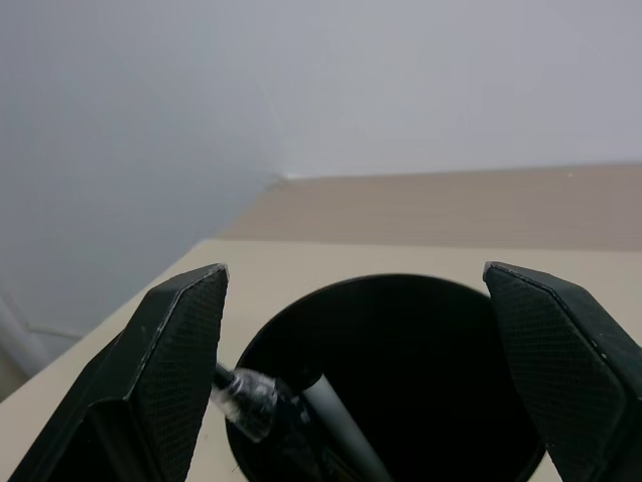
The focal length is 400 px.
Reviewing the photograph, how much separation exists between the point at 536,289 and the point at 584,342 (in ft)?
0.050

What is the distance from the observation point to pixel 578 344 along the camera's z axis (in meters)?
0.064

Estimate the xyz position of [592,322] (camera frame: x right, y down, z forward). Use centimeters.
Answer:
(4.5, 1.4, 6.5)

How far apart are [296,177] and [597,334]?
560mm

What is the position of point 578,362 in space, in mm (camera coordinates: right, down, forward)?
(42, 20, 64)

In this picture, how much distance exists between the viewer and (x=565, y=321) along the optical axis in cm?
6.8

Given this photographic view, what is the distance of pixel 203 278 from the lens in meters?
0.086

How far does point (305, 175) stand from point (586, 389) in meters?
0.552

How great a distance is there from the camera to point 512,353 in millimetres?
88

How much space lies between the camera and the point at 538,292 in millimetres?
76

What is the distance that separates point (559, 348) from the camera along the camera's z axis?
0.227 feet

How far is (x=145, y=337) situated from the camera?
0.064m

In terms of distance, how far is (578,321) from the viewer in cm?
6.6

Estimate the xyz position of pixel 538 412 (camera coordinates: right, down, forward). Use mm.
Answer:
(43, 34, 77)

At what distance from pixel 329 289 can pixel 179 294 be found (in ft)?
0.319

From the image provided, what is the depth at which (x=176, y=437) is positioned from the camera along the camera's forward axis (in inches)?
2.69

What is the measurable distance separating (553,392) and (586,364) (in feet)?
0.039
